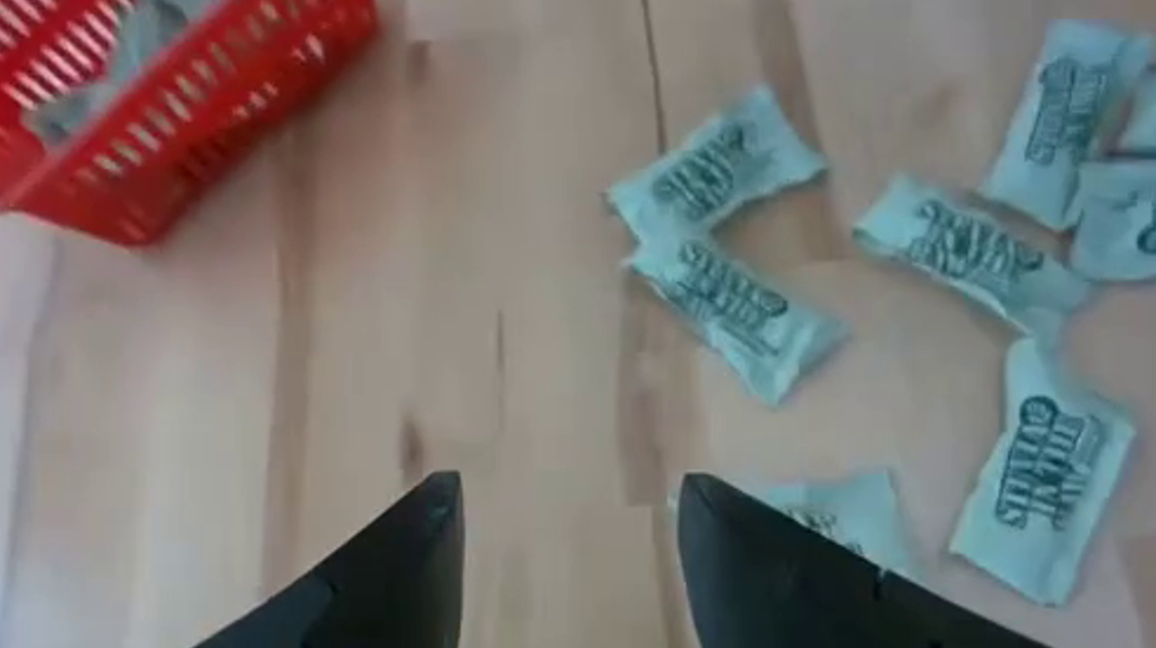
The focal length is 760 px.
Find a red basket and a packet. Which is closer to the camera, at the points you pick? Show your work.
Red basket: at (5, 41), depth ≈ 28.4 cm
Packet: at (1032, 510), depth ≈ 17.2 cm
Comparison: 17.2 < 28.4
Closer to the camera: packet
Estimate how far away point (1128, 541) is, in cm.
17.1
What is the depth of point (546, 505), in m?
0.208
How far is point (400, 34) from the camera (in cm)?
27.7
